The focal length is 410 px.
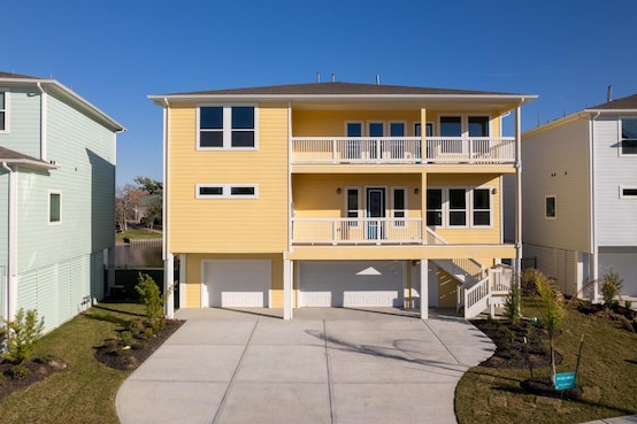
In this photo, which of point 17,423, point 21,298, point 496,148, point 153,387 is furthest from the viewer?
point 496,148

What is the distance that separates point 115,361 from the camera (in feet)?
32.6

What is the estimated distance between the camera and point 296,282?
15649mm

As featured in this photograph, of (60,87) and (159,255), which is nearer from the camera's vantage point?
(60,87)

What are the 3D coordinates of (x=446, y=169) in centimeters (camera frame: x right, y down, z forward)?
(440, -146, 1381)

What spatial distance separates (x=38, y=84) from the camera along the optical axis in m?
11.9

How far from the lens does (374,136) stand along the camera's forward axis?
15581 mm

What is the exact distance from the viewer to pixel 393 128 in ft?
51.1

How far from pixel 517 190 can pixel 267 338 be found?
971 cm

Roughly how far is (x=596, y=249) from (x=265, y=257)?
519 inches

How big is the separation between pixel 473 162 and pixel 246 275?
9239mm

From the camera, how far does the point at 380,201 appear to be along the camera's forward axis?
15572 millimetres

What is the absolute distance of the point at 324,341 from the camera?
11.5 metres

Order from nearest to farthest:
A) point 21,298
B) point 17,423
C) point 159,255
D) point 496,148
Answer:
point 17,423
point 21,298
point 496,148
point 159,255

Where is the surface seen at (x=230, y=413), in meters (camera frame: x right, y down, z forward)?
(-1.59, 3.65, 7.55)

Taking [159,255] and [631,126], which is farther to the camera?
[159,255]

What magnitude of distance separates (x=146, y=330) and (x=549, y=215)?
17741 mm

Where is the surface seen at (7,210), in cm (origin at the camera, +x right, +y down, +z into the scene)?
(-791, -3, 1083)

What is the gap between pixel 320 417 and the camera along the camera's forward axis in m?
7.35

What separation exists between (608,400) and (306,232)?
9413 millimetres

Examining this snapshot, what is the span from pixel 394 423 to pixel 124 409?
4871mm

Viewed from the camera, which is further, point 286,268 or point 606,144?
point 606,144

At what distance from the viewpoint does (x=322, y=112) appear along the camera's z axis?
15.4 metres
